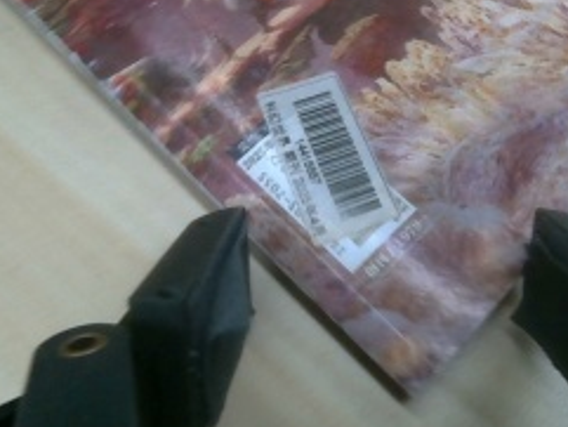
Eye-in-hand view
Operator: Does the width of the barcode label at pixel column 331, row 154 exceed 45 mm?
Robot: No.
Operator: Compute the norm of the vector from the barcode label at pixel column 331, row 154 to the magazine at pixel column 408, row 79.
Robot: ~28 mm.
